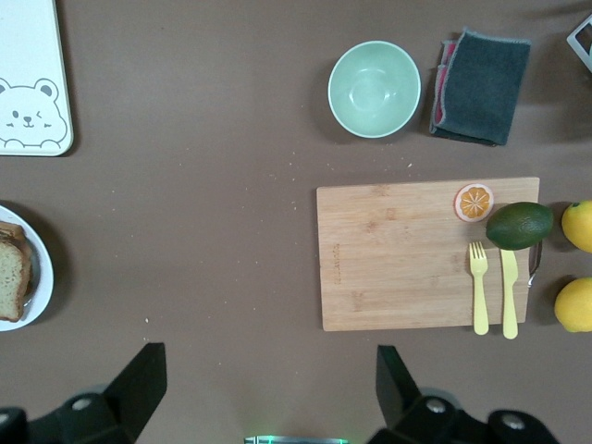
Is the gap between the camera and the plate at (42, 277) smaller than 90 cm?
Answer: Yes.
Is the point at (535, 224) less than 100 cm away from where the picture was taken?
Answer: Yes.
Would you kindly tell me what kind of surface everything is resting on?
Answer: A plain brownish-grey tabletop
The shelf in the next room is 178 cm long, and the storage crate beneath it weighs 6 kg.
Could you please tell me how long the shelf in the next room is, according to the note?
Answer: The note says the shelf is 178 cm long.
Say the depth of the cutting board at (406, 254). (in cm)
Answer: I'd estimate 55.4 cm.
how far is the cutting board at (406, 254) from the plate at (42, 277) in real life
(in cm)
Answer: It comes to 58.0 cm.
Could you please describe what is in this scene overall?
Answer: A wooden board holds an avocado, a citrus slice, and a yellow fork and knife, with two lemons just to its right. Around it are a pale green bowl, a folded dark cloth, a plate with bread, and a white item with a bear drawing. Two black gripper fingers reach in from the bottom edge.
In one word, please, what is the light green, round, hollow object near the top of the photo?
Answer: Bowl
